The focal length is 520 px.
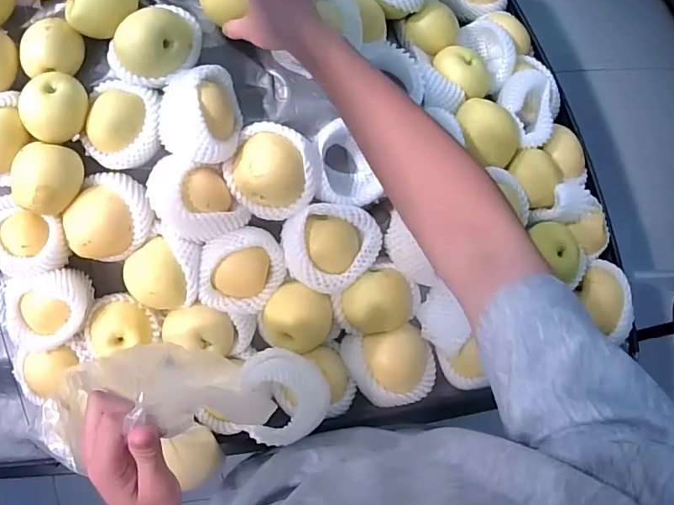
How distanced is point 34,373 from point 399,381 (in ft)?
1.438

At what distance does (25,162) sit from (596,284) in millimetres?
693

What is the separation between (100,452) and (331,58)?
359 millimetres

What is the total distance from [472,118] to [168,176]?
36.4 cm

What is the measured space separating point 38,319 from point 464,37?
0.707 metres

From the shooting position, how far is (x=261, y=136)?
21.55 inches

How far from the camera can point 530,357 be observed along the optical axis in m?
0.295

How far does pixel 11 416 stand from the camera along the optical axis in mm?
618

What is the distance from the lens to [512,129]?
613mm

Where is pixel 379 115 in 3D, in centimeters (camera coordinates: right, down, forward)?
(3.9, -11.0, 40.8)

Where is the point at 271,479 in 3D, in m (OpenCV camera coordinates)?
(-0.060, 0.232, 0.494)

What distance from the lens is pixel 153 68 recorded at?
509mm

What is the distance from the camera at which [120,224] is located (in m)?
0.524

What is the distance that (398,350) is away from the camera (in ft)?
1.941

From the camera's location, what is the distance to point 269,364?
21.03 inches

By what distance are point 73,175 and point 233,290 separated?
0.727 feet

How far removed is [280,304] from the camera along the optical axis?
571 mm

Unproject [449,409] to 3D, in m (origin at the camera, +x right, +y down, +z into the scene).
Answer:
(0.151, 0.190, 0.628)
